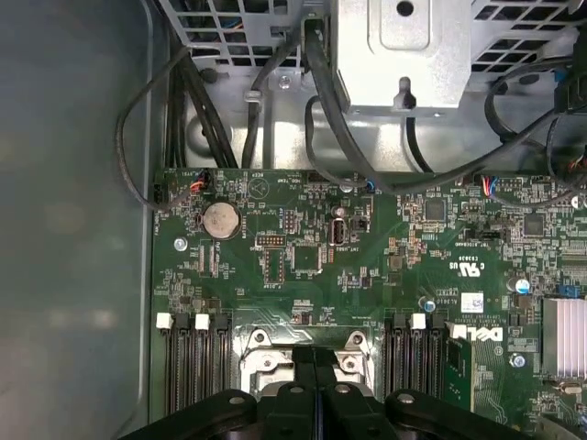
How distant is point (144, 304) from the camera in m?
0.203

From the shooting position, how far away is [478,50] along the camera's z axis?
193 mm

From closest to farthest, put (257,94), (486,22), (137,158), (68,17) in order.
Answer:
(68,17) → (486,22) → (137,158) → (257,94)

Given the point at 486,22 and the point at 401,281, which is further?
the point at 401,281

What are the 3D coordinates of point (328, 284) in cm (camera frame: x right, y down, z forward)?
(2.1, 3.4, 21.0)

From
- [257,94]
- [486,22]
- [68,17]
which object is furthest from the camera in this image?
[257,94]

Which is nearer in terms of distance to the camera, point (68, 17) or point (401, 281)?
point (68, 17)

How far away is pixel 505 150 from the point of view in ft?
0.647

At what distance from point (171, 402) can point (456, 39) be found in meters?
0.224

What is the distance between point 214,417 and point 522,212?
0.666 feet

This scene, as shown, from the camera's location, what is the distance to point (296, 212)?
211 millimetres

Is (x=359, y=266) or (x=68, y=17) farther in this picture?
(x=359, y=266)

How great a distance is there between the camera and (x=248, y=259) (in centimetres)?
21.0

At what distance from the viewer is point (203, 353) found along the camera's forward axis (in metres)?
0.206

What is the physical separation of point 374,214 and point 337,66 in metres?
0.100

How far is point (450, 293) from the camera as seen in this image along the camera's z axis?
21.0 centimetres

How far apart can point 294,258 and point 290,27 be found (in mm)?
121

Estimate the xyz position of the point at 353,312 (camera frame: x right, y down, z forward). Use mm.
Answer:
(36, 50, 210)

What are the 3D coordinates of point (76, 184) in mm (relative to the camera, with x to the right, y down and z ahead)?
(-84, -16, 140)

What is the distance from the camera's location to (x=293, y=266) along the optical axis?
0.210 meters

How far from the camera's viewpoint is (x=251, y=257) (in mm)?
210

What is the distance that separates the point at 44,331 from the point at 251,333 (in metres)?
0.109

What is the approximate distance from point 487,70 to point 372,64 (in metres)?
0.128
